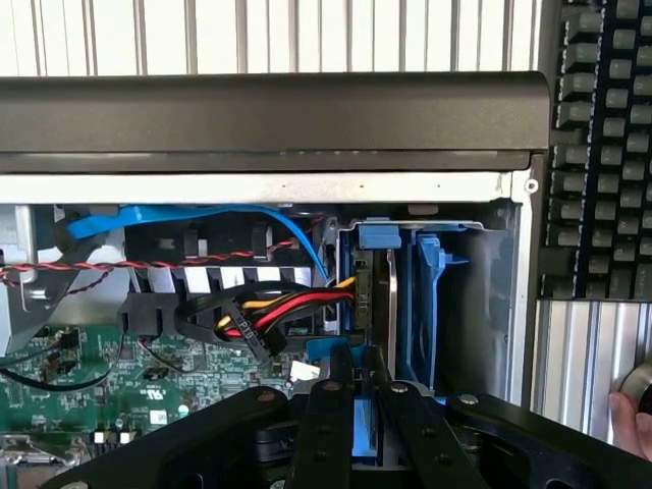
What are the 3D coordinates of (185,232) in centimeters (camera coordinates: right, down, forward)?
(-7.4, -0.9, 21.2)

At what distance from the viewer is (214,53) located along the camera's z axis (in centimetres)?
31.3

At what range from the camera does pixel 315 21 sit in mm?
309

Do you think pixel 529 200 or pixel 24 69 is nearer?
pixel 529 200

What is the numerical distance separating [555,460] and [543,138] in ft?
0.350

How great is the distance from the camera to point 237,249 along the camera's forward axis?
0.215 meters

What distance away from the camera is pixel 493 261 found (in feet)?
0.587

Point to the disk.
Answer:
(366,434)

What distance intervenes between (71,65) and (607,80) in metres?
0.398

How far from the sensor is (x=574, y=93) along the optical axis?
0.274 metres

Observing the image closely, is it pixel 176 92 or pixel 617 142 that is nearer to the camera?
pixel 176 92

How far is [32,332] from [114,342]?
7.5cm

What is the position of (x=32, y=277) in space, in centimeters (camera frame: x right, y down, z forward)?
(-12.0, 1.2, 16.1)

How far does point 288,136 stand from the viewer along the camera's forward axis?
0.470 ft

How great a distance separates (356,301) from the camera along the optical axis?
6.39 inches

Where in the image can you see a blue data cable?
[183, 213]

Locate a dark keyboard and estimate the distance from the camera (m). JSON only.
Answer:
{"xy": [601, 143], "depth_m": 0.278}

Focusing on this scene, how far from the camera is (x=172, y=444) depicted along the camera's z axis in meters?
0.081

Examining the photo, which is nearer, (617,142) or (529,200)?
(529,200)

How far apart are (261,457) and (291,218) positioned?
12.3 centimetres
